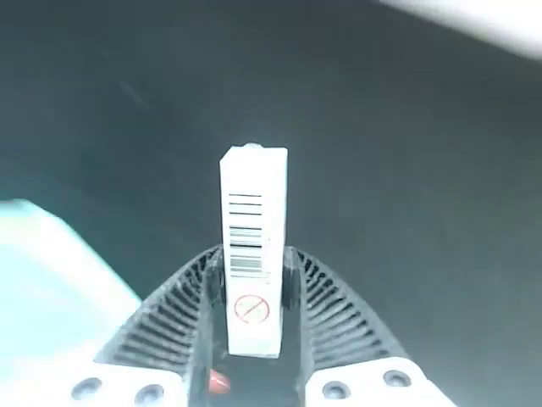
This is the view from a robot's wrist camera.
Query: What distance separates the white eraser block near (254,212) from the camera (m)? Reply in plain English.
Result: The range from the camera to the white eraser block near (254,212) is 0.114 m.
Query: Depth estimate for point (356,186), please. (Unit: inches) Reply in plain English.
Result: The estimated depth of point (356,186) from the camera is 13.8 in.
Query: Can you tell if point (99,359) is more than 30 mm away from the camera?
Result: Yes
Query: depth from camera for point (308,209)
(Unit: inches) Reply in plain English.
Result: Along the camera's viewing axis, point (308,209) is 13.4 in out.
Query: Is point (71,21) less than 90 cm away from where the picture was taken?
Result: Yes
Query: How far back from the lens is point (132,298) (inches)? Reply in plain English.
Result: Point (132,298) appears at a camera distance of 12.1 in.
